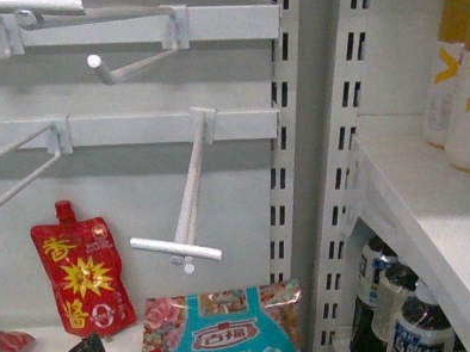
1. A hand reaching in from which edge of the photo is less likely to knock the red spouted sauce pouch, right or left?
Right
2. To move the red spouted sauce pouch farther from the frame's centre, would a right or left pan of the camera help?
Right
